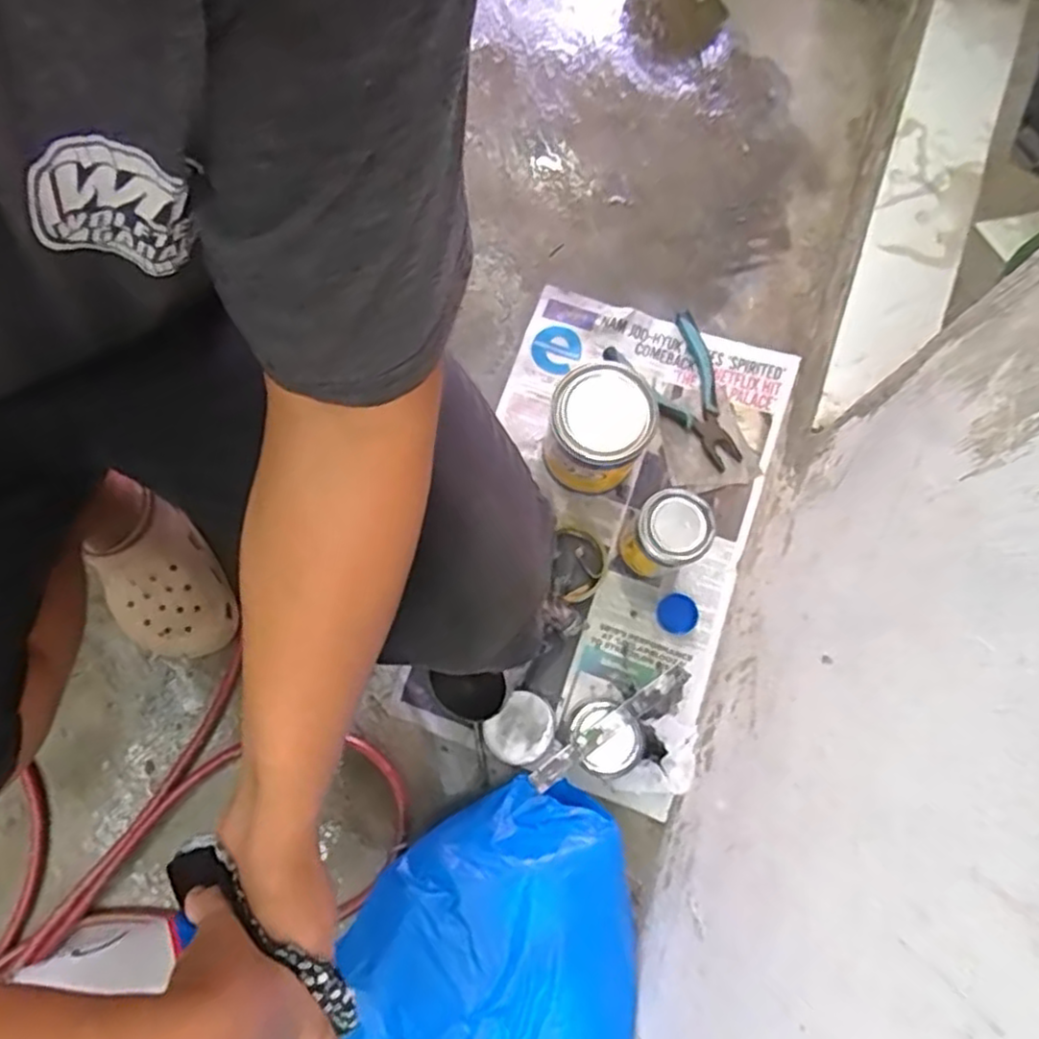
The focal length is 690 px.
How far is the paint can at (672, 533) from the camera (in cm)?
70.4
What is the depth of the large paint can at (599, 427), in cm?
73.6
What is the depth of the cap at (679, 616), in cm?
76.2
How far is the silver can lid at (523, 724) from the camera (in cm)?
73.6
